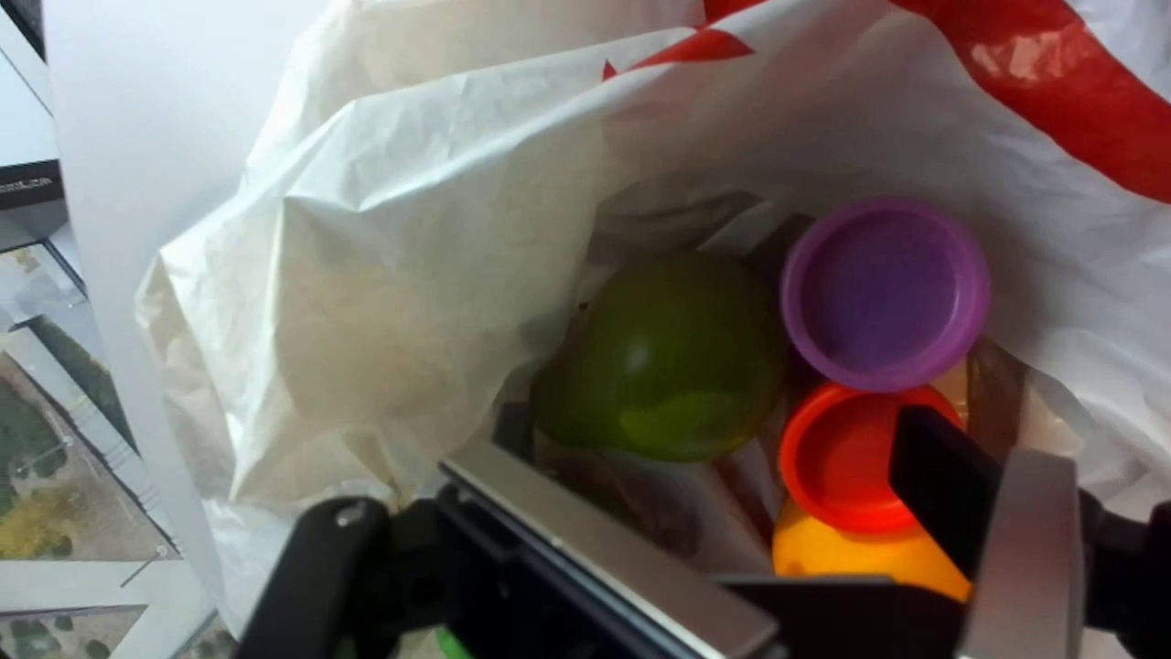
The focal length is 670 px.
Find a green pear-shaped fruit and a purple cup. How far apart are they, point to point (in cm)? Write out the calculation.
Green pear-shaped fruit: pixel (668, 357), depth ~ 18.0 cm
Purple cup: pixel (886, 293), depth ~ 17.3 cm
Gap in the image plane ~ 5.8 cm
Depth gap = 18.0 - 17.3 = 0.7 cm
Distance = sqrt(gap in the image plane**2 + depth gap**2) = sqrt(5.8**2 + 0.7**2) = 5.8 cm
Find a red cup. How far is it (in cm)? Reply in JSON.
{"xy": [837, 458], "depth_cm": 19.8}
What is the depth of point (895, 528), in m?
0.197
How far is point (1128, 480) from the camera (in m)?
0.171
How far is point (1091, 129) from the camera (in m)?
0.141
